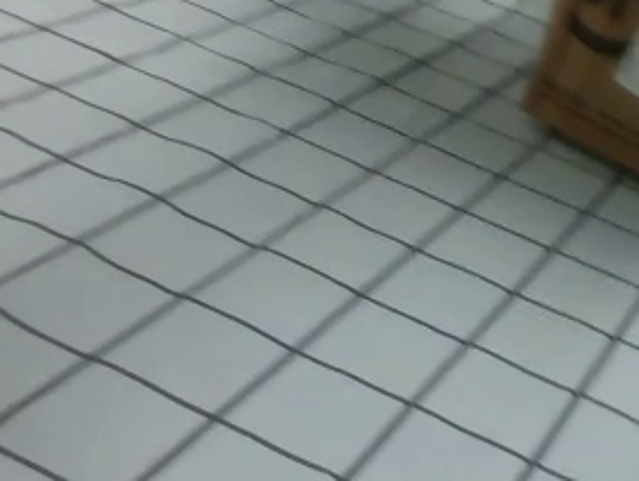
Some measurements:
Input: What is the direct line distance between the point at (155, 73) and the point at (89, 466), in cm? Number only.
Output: 26.9
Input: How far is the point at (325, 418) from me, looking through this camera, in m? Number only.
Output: 0.378
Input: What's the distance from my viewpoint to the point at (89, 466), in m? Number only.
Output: 0.336
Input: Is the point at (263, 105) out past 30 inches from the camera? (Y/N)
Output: N.
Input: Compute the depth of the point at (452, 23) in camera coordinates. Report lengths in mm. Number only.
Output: 759
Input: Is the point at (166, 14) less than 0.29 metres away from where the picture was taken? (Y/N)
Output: N.
